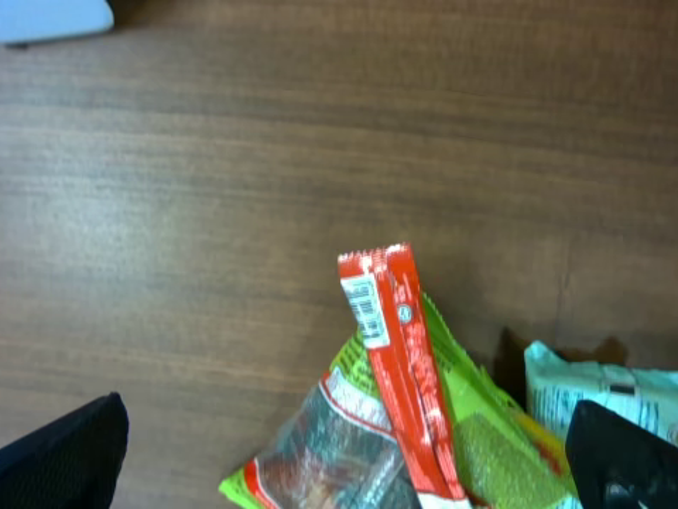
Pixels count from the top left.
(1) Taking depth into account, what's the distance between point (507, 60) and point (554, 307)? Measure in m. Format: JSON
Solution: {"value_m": 0.140}
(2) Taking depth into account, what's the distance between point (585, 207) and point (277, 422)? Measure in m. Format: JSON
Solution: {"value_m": 0.210}
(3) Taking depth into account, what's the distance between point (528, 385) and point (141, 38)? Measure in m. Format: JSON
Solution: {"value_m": 0.288}
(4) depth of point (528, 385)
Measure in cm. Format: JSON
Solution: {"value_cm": 22.9}
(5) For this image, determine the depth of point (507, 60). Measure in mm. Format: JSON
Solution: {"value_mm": 252}
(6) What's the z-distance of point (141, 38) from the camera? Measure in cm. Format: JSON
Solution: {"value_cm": 26.7}
